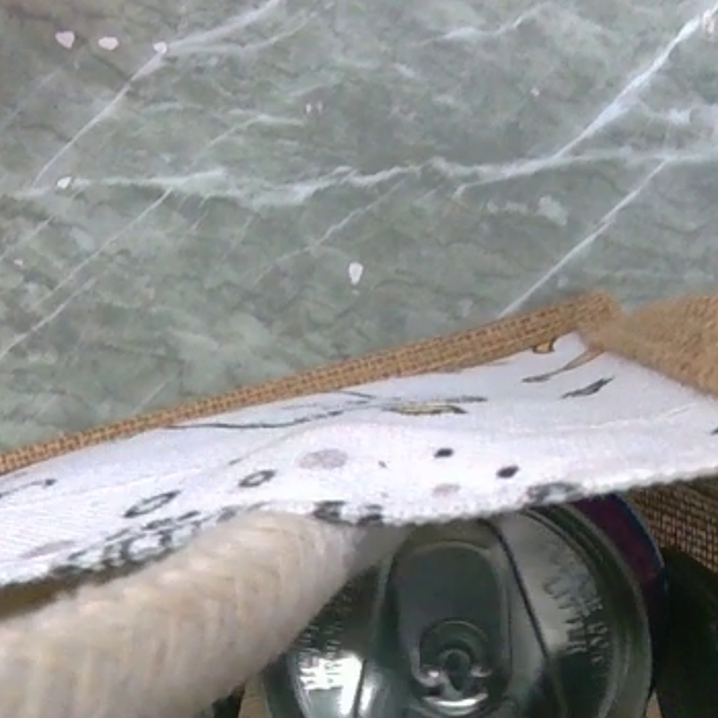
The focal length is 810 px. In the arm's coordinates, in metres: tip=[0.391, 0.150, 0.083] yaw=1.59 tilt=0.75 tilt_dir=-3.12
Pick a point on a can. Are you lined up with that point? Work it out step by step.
Can: at (463, 694)
Spot straight below the gripper: (465, 554)
Gap right in the picture ≈ 0.001 m
Gap up in the picture ≈ -0.013 m
Picture right, in the arm's axes = (cos(yaw), sin(yaw)) = (cos(1.59), sin(1.59)) = (-0.019, 1.000)
Picture up, in the arm's axes = (-sin(yaw), cos(yaw)) = (-1.000, -0.019)
Move = gap right · picture right + gap up · picture up = 0.001 · (-0.019, 1.000) + (-0.013) · (-1.000, -0.019) = (0.013, 0.001) m
New position = tip + move = (0.391, 0.150) + (0.013, 0.001) = (0.404, 0.151) m
Length of the move = √(0.013² + 0.001²) = 0.013 m
Lined up (within 0.02 m)? 0.013 < 0.02, so yes
